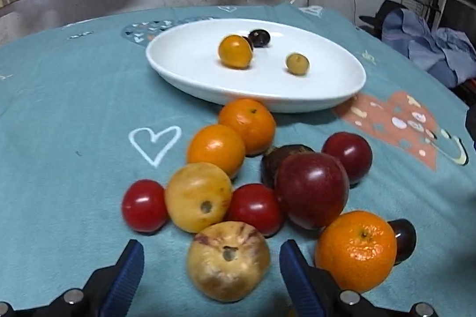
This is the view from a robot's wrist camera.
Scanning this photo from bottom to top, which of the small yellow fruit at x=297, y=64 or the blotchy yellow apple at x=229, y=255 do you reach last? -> the small yellow fruit
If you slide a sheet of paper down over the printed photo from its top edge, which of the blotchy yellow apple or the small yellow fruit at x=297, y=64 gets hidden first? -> the small yellow fruit
